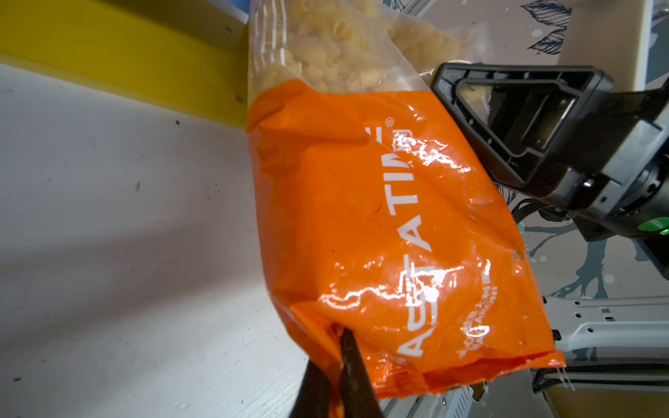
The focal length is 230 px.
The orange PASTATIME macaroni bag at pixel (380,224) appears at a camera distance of 96 millimeters.
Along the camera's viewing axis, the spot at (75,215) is 177 millimeters out.
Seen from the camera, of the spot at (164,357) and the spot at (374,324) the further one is the spot at (164,357).
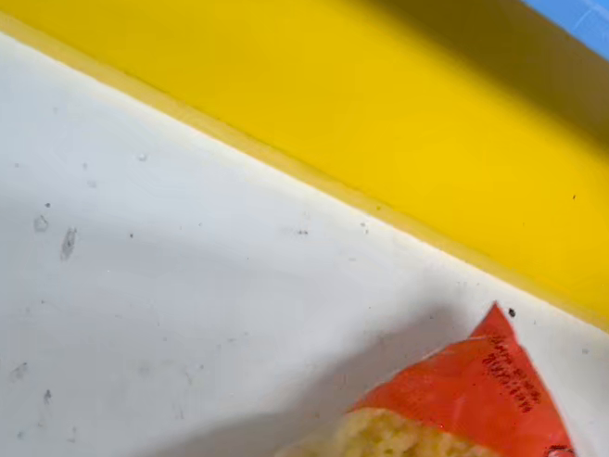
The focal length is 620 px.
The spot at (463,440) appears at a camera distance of 216 millimeters.
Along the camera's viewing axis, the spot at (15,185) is 256 millimeters out.
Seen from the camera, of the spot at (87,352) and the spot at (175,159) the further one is the spot at (175,159).
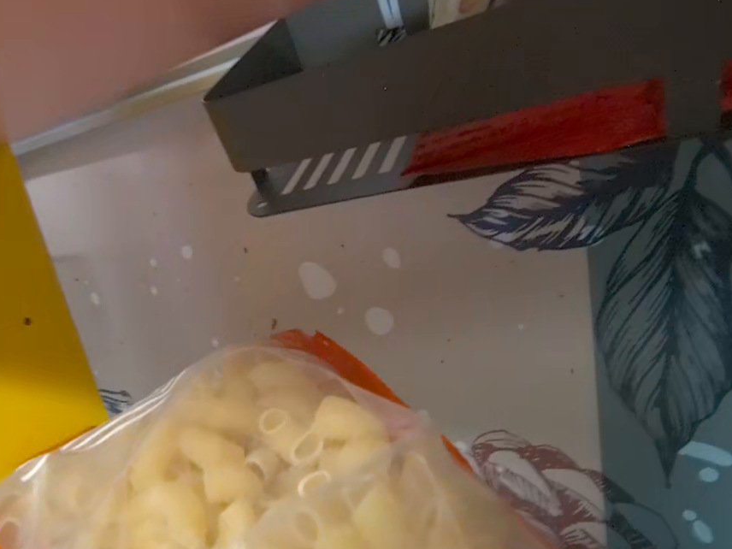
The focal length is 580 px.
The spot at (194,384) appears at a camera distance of 146 millimeters.
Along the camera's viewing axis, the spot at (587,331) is 419 millimeters out.
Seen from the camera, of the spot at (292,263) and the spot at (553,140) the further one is the spot at (292,263).
